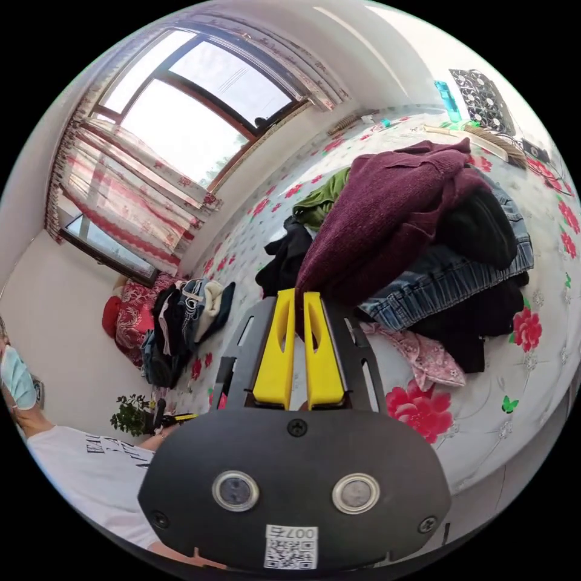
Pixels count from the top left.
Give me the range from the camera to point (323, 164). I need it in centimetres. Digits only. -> 109.7
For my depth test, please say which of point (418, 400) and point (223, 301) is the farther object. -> point (223, 301)
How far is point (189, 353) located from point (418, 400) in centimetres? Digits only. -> 143.3
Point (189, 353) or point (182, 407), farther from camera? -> point (189, 353)
